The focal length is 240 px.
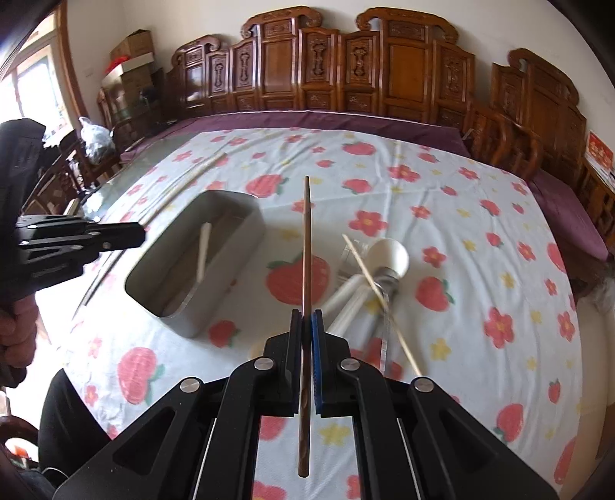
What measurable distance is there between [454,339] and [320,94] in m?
1.292

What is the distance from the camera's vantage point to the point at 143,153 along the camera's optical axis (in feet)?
2.415

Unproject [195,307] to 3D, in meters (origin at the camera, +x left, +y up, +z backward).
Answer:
(0.121, -0.052, -0.234)

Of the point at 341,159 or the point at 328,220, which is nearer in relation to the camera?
the point at 328,220

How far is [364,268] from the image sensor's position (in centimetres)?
27.5

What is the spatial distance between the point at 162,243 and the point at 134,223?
15.6cm

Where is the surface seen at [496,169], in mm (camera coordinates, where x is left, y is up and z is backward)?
(-520, 247, -456)

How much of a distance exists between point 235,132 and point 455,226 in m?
0.687

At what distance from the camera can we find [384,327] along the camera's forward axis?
9.57 inches

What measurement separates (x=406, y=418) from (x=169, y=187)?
0.609 metres

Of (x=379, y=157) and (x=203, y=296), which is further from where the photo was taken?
(x=379, y=157)

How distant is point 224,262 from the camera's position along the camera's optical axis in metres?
0.270

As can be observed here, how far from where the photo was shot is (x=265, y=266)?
12.22 inches

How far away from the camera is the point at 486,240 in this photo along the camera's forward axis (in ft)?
1.007

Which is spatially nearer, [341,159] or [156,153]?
[341,159]

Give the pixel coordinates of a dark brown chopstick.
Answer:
(306, 246)

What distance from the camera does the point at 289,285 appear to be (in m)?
0.289

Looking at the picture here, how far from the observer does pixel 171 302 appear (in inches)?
11.17
